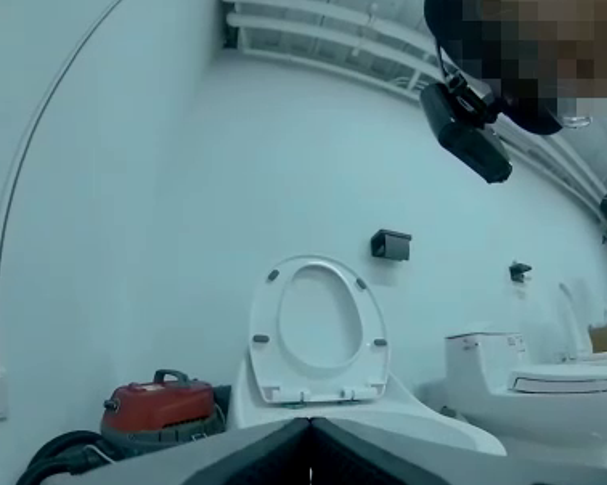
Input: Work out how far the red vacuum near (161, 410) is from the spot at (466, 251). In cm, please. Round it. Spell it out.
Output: one hundred sixty-five centimetres
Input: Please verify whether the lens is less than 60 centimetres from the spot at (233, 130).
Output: no
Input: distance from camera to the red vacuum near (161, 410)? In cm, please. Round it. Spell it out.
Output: forty-one centimetres
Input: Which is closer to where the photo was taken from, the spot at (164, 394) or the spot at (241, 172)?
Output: the spot at (164, 394)
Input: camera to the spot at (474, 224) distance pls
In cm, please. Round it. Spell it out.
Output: one hundred forty-six centimetres
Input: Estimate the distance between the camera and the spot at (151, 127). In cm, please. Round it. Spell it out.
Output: ninety-two centimetres
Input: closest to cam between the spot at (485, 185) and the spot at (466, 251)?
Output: the spot at (466, 251)
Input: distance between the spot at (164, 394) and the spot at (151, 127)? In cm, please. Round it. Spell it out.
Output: one hundred one centimetres
